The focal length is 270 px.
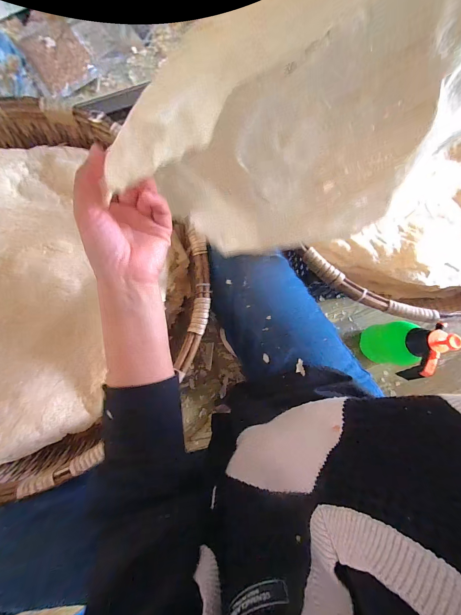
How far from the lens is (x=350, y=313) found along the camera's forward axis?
3.032 ft

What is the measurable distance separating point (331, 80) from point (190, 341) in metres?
0.376

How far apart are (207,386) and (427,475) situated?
0.742 metres

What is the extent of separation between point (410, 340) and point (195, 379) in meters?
0.626

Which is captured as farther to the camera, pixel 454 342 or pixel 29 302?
pixel 454 342

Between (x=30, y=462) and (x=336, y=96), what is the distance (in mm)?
695

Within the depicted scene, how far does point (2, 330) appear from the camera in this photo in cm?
52.7

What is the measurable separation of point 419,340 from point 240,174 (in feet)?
2.182

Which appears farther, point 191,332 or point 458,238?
point 458,238

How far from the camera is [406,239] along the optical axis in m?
0.522

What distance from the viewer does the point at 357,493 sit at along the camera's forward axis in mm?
198

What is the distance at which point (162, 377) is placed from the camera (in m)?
0.285

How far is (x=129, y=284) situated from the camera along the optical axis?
25.5cm

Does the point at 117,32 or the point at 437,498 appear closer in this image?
the point at 437,498

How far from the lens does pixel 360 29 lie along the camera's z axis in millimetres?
200

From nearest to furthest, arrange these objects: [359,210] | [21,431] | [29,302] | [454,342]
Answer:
1. [359,210]
2. [21,431]
3. [29,302]
4. [454,342]

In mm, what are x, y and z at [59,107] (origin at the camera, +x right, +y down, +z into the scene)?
(-320, -373, 509)

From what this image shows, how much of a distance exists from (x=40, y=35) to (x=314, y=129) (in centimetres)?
65.0

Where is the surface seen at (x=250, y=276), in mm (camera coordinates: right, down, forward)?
(34, -52, 460)

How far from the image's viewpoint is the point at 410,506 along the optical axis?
17.7 cm

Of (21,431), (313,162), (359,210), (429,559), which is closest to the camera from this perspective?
(429,559)

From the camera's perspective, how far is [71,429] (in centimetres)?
46.6

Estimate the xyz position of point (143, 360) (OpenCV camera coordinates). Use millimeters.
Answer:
(-87, 53, 274)
